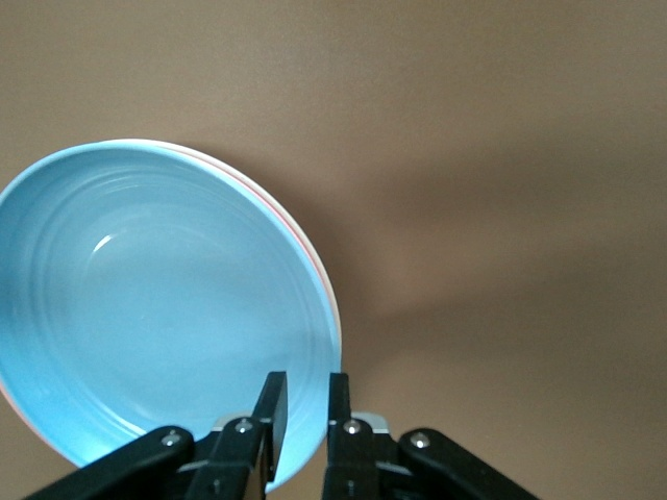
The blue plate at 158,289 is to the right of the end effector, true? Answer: No.
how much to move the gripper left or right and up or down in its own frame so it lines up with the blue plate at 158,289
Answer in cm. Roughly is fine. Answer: 7 to the left, 4 up
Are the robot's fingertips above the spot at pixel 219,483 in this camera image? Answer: Yes.
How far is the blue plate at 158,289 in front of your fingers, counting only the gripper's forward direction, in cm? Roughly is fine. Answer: 3
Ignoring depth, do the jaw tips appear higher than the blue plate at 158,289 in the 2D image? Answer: No.
